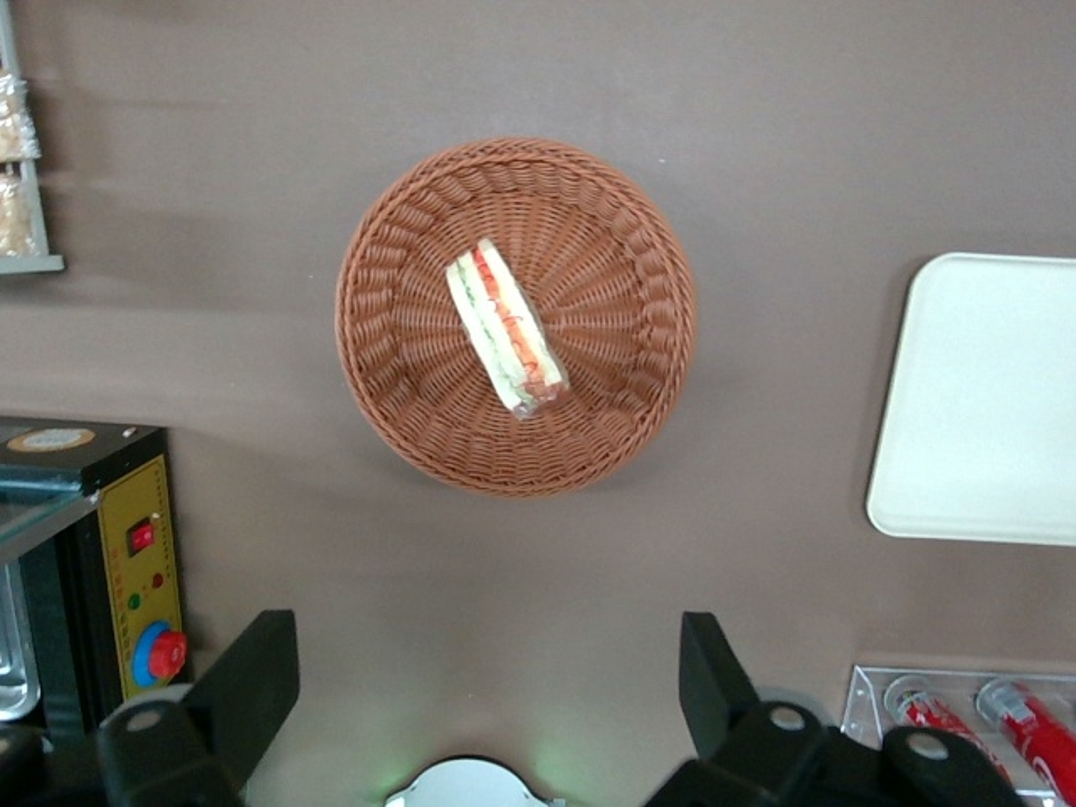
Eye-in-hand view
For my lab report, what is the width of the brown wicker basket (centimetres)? 29.0
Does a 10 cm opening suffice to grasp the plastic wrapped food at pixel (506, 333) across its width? Yes
